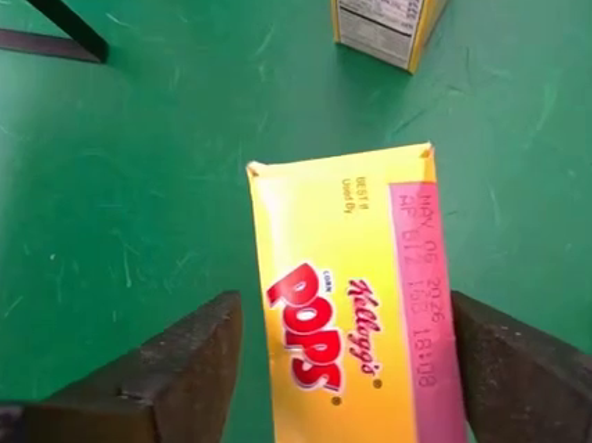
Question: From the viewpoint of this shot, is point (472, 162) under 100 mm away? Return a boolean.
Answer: false

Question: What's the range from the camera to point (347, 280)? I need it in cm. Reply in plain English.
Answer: Point (347, 280) sits 8.6 cm from the camera.

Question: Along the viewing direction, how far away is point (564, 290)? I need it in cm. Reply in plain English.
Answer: From where the picture was taken, point (564, 290) is about 19.6 cm away.

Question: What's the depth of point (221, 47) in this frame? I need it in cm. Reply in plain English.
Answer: The depth of point (221, 47) is 23.3 cm.

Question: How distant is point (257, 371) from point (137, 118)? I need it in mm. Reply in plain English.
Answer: Straight-line distance, point (137, 118) to point (257, 371): 142 mm.

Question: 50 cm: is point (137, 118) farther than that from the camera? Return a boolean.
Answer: false

